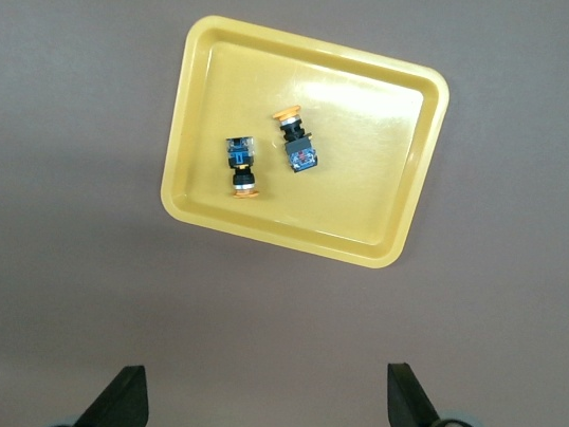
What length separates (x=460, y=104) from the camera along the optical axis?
518 mm

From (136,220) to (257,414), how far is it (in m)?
0.354

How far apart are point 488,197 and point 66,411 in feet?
2.397

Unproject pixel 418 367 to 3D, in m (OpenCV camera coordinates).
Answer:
(0.199, 0.229, 0.597)

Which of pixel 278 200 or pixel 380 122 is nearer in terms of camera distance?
pixel 380 122

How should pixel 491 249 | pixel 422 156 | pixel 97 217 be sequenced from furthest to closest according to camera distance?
pixel 97 217 > pixel 491 249 > pixel 422 156

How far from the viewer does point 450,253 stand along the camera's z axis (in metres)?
0.558

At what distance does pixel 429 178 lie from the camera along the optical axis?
0.540m

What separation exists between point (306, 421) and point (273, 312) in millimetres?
190

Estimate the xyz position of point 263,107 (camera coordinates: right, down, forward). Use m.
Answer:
(-0.027, -0.140, 0.544)

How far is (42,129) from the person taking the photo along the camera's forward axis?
577mm

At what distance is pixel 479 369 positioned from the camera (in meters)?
0.589

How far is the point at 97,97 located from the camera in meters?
0.561

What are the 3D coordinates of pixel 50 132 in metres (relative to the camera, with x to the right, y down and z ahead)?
(-0.327, -0.113, 0.577)

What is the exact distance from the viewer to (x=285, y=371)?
617 millimetres

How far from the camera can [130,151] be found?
0.572 metres

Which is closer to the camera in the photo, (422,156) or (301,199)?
(422,156)

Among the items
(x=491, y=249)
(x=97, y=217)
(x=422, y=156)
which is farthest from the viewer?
(x=97, y=217)

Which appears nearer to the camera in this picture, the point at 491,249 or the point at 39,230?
the point at 491,249

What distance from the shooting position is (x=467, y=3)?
1.620 feet

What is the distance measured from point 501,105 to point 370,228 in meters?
0.229

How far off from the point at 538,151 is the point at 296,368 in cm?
45.3

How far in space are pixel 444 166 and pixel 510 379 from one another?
0.336 m
